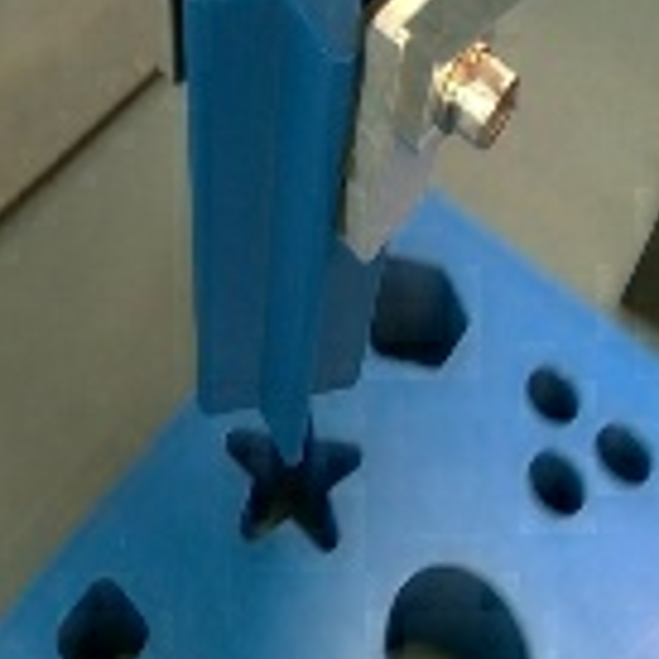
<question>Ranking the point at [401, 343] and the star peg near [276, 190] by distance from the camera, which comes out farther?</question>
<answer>point at [401, 343]</answer>
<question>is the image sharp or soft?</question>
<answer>It's soft and low-res, with blurry edges and some blocky compression artifacts.</answer>
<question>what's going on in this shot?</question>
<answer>A long blue star-profile part is held by a grey metal finger with its tip at a star-shaped cutout in a blue board that has other shaped holes.</answer>
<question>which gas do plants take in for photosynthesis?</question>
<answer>Plants take in carbon dioxide.</answer>
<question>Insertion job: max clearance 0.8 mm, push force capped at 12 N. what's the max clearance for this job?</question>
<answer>The max clearance is 0.8 mm.</answer>
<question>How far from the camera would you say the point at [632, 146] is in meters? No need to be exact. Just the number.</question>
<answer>0.43</answer>
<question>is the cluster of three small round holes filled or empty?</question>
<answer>All three small holes are empty.</answer>
